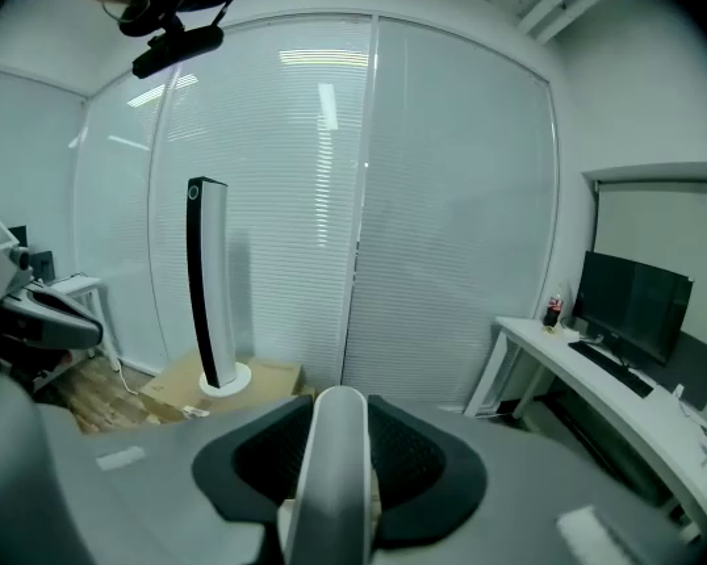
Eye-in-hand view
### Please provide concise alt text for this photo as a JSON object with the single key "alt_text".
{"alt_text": "Wide-angle view from a gripper-mounted camera of an office with glass partitions, white desks and a tall black-and-white tower-shaped appliance."}

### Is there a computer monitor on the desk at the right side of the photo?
Yes, there is.

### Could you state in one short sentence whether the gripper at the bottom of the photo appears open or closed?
The gripper appears to be open.

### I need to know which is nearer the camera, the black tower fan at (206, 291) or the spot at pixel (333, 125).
black tower fan at (206, 291)

